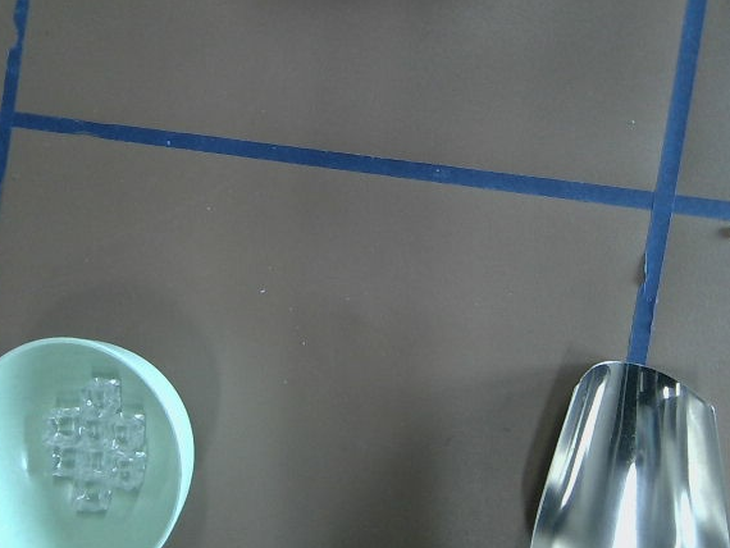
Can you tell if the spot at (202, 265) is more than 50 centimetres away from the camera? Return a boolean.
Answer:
false
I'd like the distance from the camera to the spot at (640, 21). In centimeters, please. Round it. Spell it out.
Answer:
thirty-two centimetres
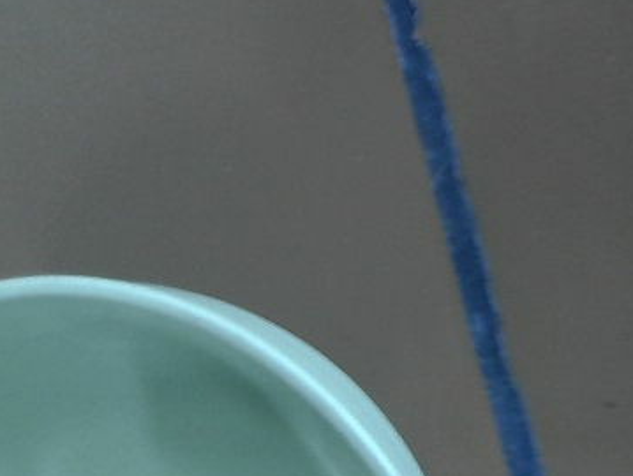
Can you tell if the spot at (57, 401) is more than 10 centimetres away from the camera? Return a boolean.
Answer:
true
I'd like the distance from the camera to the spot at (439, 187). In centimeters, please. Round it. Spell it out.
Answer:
twenty-three centimetres
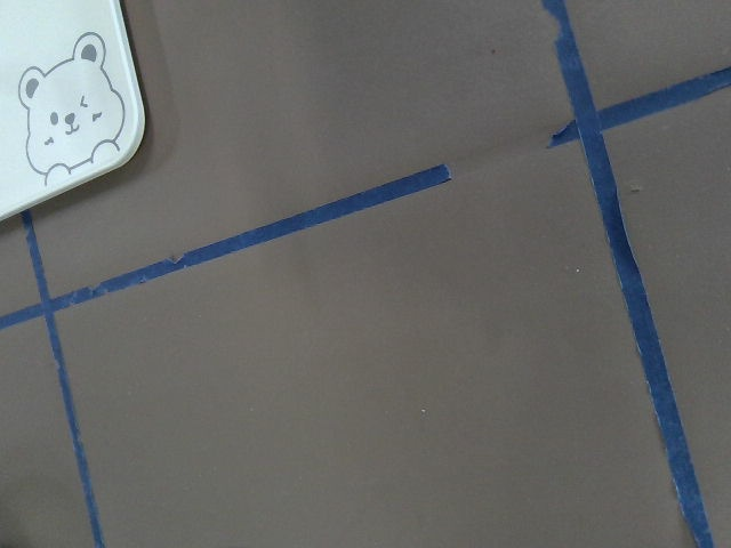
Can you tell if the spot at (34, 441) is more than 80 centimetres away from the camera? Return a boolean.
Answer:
false
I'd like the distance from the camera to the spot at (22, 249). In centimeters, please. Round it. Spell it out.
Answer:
forty-one centimetres
